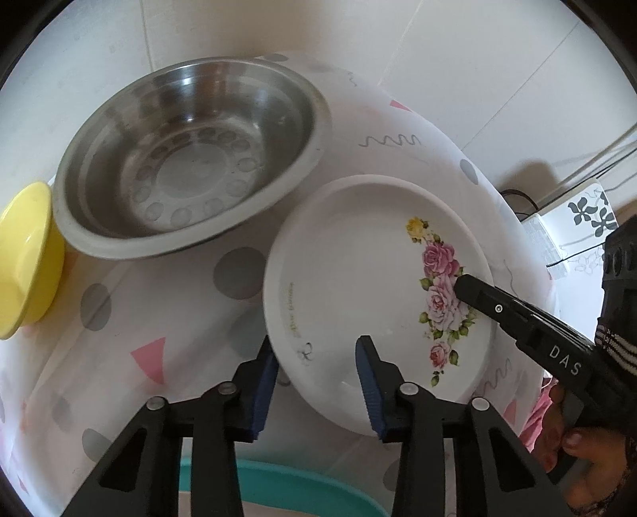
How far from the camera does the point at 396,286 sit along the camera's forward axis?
0.14 m

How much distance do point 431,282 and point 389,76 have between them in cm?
67.7

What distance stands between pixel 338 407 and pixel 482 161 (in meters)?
0.83

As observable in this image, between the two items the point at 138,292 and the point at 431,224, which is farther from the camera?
the point at 431,224

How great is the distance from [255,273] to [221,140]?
0.10m

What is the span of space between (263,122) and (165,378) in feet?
0.55

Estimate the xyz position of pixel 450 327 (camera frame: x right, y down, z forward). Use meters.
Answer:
(0.086, 0.034, 0.137)

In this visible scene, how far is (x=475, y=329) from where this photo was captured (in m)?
0.14

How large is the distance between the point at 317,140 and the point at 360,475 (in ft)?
0.61

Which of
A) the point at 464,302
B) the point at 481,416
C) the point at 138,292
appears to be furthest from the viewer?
the point at 464,302

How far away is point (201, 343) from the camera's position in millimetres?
115

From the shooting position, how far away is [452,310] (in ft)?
0.46

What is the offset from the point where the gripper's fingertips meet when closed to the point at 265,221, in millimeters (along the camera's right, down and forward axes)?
(-29, -66, 7)

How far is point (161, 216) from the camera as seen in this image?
0.12 meters

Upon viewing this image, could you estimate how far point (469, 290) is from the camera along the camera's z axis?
0.13 meters

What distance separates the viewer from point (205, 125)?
13.6 centimetres

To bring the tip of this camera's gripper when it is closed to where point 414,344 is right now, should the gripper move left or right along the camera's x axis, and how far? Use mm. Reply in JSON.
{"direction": "right", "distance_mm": 56}

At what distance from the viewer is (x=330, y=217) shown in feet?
0.41

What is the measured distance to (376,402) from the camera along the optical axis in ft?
0.24

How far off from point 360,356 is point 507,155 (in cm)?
79.9

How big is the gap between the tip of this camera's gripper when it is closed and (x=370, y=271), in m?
0.05

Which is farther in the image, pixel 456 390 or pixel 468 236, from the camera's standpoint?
pixel 468 236

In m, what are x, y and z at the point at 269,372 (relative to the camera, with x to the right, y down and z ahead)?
(-0.018, 0.038, 0.089)

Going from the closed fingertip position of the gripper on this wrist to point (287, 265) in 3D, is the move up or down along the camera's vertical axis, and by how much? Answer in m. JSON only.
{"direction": "up", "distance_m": 0.039}

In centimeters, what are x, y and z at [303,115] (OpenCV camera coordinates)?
(-0.8, -9.2, 11.9)

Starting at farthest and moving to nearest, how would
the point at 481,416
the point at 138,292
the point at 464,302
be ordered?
the point at 464,302 > the point at 138,292 > the point at 481,416
